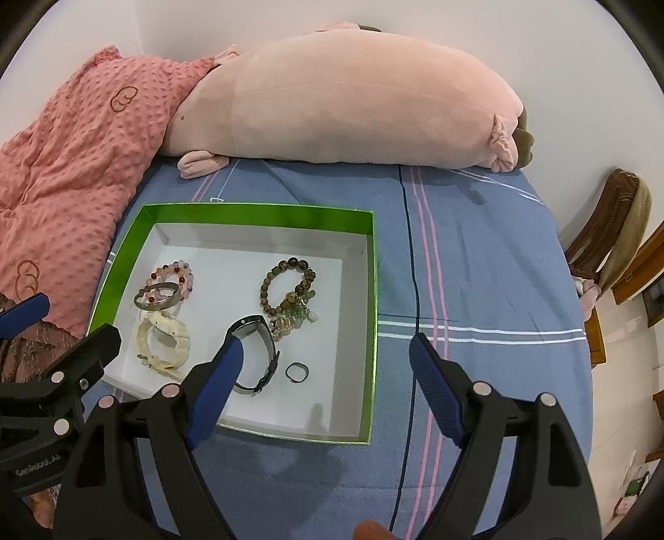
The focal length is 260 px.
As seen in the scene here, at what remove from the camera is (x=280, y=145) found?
343 millimetres

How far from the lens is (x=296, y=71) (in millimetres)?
285

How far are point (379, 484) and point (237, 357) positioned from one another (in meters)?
0.201

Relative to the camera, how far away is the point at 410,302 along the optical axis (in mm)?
276

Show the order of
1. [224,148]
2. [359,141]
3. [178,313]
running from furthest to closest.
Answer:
[224,148] → [359,141] → [178,313]

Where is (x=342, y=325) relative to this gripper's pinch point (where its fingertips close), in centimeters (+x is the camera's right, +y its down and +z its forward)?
(1.4, 1.9, 12.9)

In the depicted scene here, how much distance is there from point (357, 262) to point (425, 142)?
0.685 feet

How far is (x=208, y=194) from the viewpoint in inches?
13.95

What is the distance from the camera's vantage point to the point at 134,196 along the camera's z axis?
347 mm

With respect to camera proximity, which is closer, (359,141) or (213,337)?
(213,337)

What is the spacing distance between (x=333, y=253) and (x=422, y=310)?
122 millimetres

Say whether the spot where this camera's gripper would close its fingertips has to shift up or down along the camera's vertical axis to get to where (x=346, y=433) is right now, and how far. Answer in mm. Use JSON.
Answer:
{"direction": "down", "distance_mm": 114}

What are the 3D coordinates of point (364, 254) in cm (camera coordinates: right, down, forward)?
(4.0, -1.8, 27.7)

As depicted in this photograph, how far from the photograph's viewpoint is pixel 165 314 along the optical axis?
0.734ft

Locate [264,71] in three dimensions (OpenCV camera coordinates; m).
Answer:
(-0.098, -0.307, 0.295)

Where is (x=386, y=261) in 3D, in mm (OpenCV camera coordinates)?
(70, -12, 303)

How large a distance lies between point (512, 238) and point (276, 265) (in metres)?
0.362

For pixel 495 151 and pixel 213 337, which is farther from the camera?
pixel 495 151

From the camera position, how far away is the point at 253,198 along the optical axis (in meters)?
0.349

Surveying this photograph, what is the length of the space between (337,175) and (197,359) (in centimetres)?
31.9

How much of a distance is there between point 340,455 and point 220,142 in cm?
44.9

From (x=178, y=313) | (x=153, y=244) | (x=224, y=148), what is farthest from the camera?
(x=224, y=148)

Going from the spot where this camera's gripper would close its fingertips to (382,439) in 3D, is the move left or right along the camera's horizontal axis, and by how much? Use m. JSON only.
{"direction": "right", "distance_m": 0.051}

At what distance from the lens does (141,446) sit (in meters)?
0.174

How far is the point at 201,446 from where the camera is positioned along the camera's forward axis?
0.618 ft

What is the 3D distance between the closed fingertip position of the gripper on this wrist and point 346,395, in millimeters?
124

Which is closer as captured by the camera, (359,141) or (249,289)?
(249,289)
